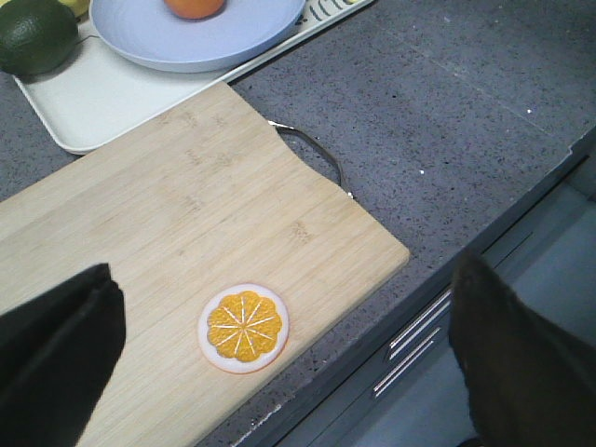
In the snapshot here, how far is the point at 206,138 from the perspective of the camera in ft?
1.27

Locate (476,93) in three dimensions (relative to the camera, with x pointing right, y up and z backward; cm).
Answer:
(16.1, 9.9, -41.8)

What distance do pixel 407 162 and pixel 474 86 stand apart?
11.1 cm

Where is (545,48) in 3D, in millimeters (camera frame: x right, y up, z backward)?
(238, 149, -445)

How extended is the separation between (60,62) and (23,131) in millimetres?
82

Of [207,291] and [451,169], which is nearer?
[207,291]

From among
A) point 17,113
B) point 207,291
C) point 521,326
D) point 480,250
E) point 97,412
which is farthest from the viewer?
point 17,113

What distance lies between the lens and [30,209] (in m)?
0.35

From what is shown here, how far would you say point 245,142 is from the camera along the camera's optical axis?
38.3 cm

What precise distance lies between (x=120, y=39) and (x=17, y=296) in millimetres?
288

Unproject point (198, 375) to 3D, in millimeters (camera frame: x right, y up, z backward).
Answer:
(-61, -105, -280)

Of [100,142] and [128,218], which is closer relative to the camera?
[128,218]

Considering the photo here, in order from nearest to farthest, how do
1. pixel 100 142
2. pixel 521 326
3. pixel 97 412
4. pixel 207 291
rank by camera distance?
pixel 521 326 → pixel 97 412 → pixel 207 291 → pixel 100 142

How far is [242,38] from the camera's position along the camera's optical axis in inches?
18.77

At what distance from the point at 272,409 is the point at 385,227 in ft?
0.49

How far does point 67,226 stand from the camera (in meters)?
0.34

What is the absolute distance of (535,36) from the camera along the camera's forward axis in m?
0.46

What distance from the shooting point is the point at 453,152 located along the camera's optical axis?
0.38 m

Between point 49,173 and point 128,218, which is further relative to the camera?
point 49,173

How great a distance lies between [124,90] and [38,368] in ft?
1.37

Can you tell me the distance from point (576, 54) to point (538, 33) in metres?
0.04

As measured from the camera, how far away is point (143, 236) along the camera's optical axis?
1.105 ft

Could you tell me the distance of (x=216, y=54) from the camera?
465 mm
